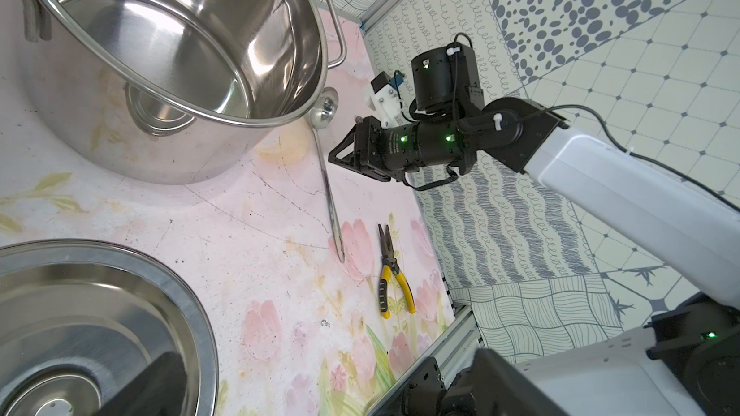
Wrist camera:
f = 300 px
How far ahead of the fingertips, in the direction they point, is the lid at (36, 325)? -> 10.9 cm
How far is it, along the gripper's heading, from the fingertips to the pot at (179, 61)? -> 37.6 cm
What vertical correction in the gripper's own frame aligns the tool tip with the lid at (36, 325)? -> down 10.7 cm
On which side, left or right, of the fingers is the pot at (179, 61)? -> left
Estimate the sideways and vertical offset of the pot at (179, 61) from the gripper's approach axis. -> left 19.9 cm / up 5.8 cm
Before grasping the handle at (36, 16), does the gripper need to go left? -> yes
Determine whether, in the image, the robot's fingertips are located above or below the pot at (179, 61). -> below
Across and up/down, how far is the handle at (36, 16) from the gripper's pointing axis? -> left 18.8 cm / up 9.8 cm
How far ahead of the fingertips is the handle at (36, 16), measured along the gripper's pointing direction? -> 16.0 cm
